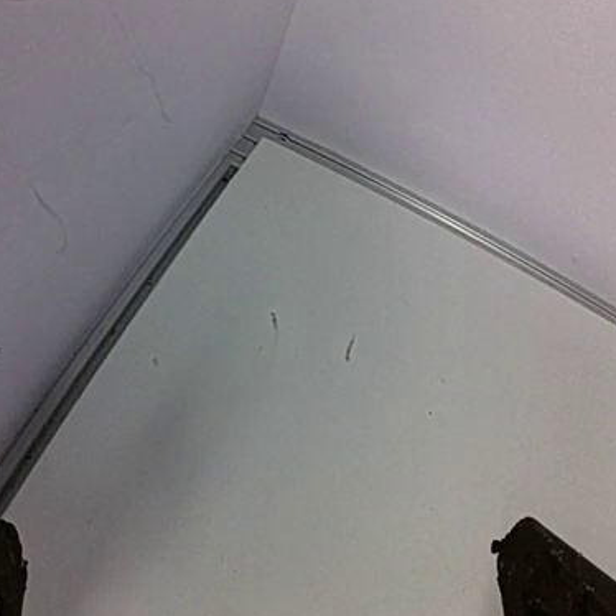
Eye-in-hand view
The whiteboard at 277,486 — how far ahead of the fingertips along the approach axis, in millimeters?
194 millimeters
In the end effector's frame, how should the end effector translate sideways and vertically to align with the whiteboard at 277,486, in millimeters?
right by 6 millimeters / down by 194 millimeters
